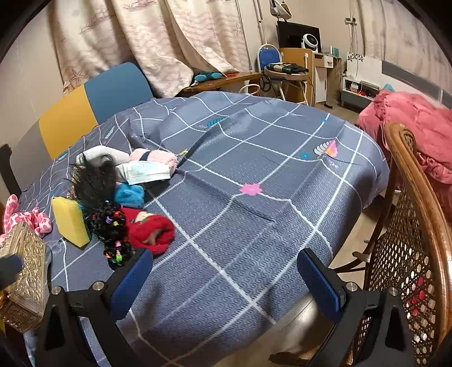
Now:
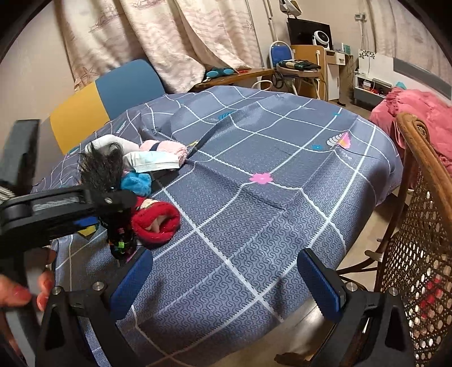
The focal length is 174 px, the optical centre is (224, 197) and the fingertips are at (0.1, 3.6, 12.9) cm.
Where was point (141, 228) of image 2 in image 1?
[138, 242]
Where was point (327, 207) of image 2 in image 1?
[315, 216]
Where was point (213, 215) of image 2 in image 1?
[206, 227]
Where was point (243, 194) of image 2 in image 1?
[234, 205]
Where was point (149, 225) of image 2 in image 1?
[146, 239]
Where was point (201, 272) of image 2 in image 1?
[198, 282]
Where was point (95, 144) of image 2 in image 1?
[87, 155]
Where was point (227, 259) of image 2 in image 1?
[222, 269]
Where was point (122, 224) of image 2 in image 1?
[118, 237]
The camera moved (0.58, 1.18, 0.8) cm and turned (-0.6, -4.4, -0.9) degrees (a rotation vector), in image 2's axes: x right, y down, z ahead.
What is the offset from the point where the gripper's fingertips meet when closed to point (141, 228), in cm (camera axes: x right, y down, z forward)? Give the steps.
Match in image 1: (138, 242)
Lens distortion: too large to triangulate
Depth by eye ≈ 15.4 cm
Right of the camera ≈ -8.1 cm
Down from the camera ≈ 3.0 cm
Offset = (right, down, depth) - fingertips = (-8.1, 3.0, 15.4) - (0.1, 3.6, 12.9) = (-8.2, -0.6, 2.5) cm
Would the fingertips close on that exact spot? no
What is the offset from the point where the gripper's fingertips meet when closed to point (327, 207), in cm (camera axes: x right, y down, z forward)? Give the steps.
Match in image 1: (315, 216)
Lens distortion: too large to triangulate
Depth by eye ≈ 16.5 cm
Right of the camera ≈ 11.3 cm
Down from the camera ≈ 1.1 cm
Offset = (right, down, depth) - fingertips = (11.3, 1.1, 16.5) - (0.1, 3.6, 12.9) = (11.2, -2.5, 3.6) cm
Would the fingertips close on that exact spot? no
